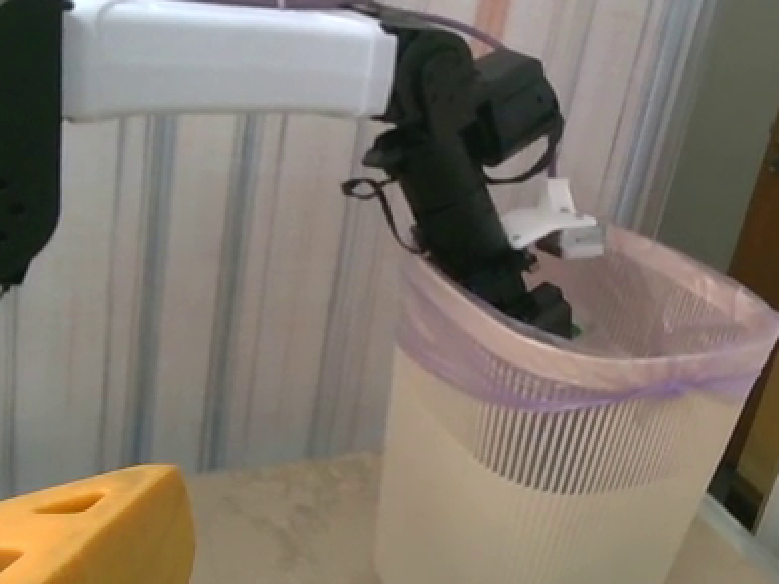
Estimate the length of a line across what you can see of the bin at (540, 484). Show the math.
Actual span ≈ 25.1 cm
Edge pixels: (390, 389), (690, 528)
Span in the image = √((690 - 390)² + (528 - 389)²) = 331 px
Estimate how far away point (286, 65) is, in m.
0.408
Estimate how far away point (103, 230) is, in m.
0.691
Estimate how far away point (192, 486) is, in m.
0.731
